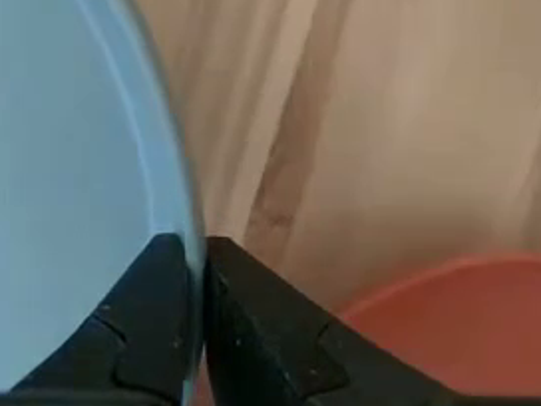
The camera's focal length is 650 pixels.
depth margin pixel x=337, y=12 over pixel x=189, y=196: 0.107 metres
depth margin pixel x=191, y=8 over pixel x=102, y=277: 0.073 metres
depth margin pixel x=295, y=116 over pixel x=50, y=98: 0.102 metres
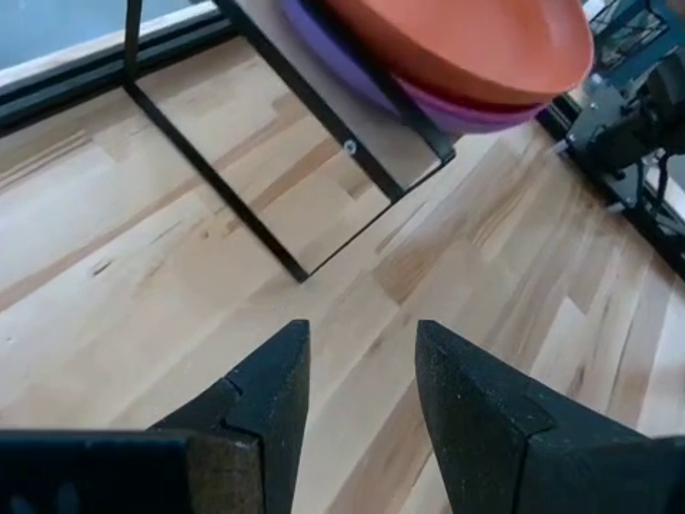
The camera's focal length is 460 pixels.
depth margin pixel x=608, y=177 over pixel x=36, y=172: 0.314 metres
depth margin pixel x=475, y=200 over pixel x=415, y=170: 0.258 metres
